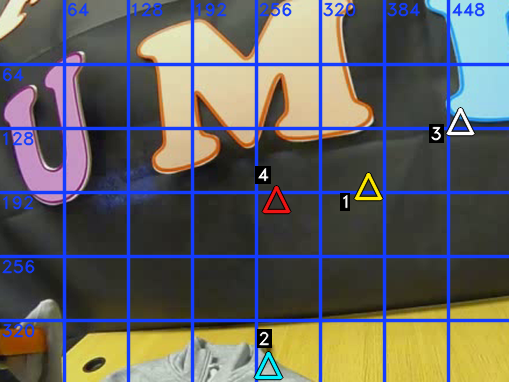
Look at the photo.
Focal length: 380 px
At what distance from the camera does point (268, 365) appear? I'd say 46.0 cm.
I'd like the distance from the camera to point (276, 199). That's 61.3 cm.
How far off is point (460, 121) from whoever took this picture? It's 52.4 cm away.
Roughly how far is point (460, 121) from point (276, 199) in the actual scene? 32.7 cm or so.
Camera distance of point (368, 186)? It's 57.1 cm away.
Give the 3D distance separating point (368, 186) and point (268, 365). It's about 34.0 cm.
